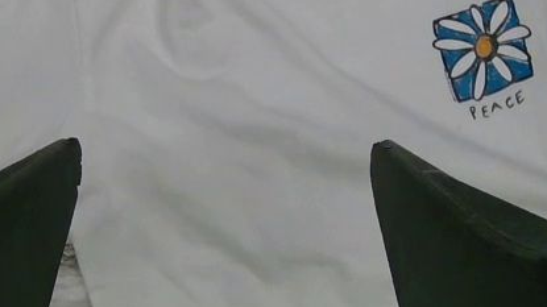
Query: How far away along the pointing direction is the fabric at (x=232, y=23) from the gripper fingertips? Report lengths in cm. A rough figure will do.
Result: 19
